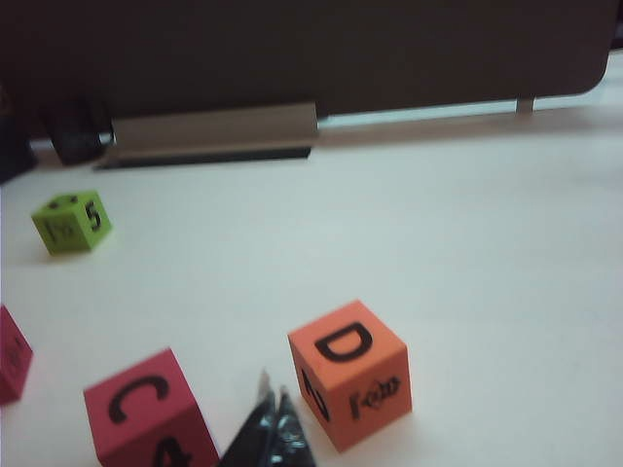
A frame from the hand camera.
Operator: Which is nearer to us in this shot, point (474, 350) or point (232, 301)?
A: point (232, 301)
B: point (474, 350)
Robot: B: point (474, 350)
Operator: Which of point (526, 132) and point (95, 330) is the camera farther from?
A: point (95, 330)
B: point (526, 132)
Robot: B: point (526, 132)
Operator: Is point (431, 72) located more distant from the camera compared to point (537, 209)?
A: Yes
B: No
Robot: A: Yes
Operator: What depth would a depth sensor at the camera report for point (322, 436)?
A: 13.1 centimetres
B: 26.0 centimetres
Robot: B: 26.0 centimetres
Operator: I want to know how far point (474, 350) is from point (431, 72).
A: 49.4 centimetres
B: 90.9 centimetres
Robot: A: 49.4 centimetres
